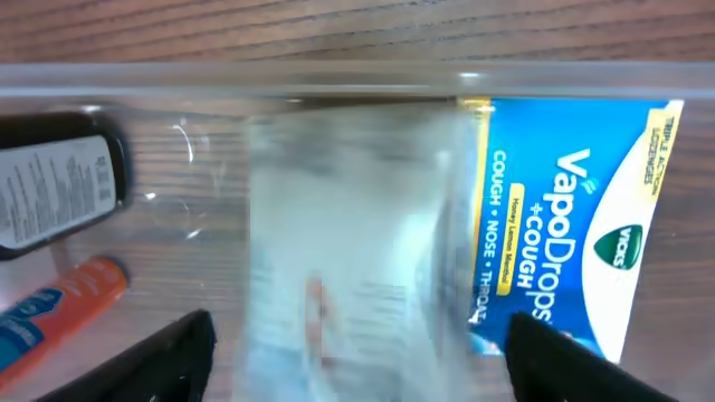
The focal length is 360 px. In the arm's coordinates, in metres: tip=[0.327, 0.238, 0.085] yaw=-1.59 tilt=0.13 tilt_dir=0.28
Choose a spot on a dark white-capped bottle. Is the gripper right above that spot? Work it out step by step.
Dark white-capped bottle: pixel (56, 178)
Going straight down, the gripper lands at: (359, 252)
Gap right in the picture ~ -0.123 m
Gap up in the picture ~ 0.026 m
Picture right, in the arm's axes = (cos(yaw), sin(yaw)) = (cos(-1.59), sin(-1.59)) = (-0.019, -1.000)
Picture up, in the arm's axes = (-sin(yaw), cos(yaw)) = (1.000, -0.019)
Move = gap right * picture right + gap up * picture up = -0.123 * (-0.019, -1.000) + 0.026 * (1.000, -0.019) = (0.028, 0.123) m
New position = tip + move = (0.327, 0.238) + (0.028, 0.123) = (0.355, 0.361) m
Length of the move = sqrt(0.028**2 + 0.123**2) = 0.126 m
Lined up (within 0.02 m)? 0.126 >= 0.02, so no
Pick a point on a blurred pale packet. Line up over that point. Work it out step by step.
Blurred pale packet: pixel (348, 223)
Going straight down, the gripper lands at: (359, 252)
Gap right in the picture ~ -0.004 m
Gap up in the picture ~ 0.011 m
Picture right, in the arm's axes = (cos(yaw), sin(yaw)) = (cos(-1.59), sin(-1.59)) = (-0.019, -1.000)
Picture up, in the arm's axes = (-sin(yaw), cos(yaw)) = (1.000, -0.019)
Move = gap right * picture right + gap up * picture up = -0.004 * (-0.019, -1.000) + 0.011 * (1.000, -0.019) = (0.011, 0.004) m
New position = tip + move = (0.327, 0.238) + (0.011, 0.004) = (0.338, 0.242) m
Length of the move = sqrt(0.011**2 + 0.004**2) = 0.012 m
Lined up already (within 0.02 m)? 0.012 < 0.02, so yes
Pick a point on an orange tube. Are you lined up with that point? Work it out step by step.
Orange tube: pixel (62, 302)
Going straight down, the gripper lands at: (359, 252)
Gap right in the picture ~ -0.140 m
Gap up in the picture ~ -0.036 m
Picture right, in the arm's axes = (cos(yaw), sin(yaw)) = (cos(-1.59), sin(-1.59)) = (-0.019, -1.000)
Picture up, in the arm's axes = (-sin(yaw), cos(yaw)) = (1.000, -0.019)
Move = gap right * picture right + gap up * picture up = -0.140 * (-0.019, -1.000) + (-0.036) * (1.000, -0.019) = (-0.033, 0.141) m
New position = tip + move = (0.327, 0.238) + (-0.033, 0.141) = (0.294, 0.379) m
Length of the move = sqrt((-0.033)**2 + 0.141**2) = 0.145 m
Lined up (within 0.02 m)? 0.145 >= 0.02, so no
